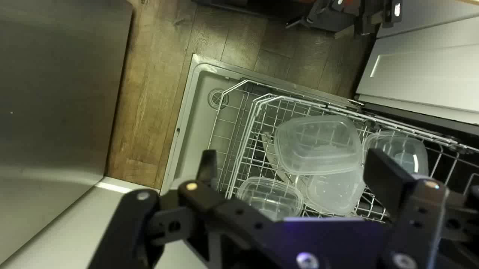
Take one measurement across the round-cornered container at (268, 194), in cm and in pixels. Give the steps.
True span ≈ 16.1 cm
Edge pixels: (245, 180), (299, 212)
Span in the image = √((299 − 245)² + (212 − 180)²) = 63 px
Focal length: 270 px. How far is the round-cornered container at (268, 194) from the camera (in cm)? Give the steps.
Distance from the camera = focal length × true span / span in the image = 270 × 16.1 / 63 = 69.0 cm
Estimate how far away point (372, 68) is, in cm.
108.3
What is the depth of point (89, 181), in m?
1.13
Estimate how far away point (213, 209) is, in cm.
9.4
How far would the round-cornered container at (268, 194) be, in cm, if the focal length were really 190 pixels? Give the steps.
Distance from the camera = focal length × true span / span in the image = 190 × 16.1 / 63 = 48.6 cm
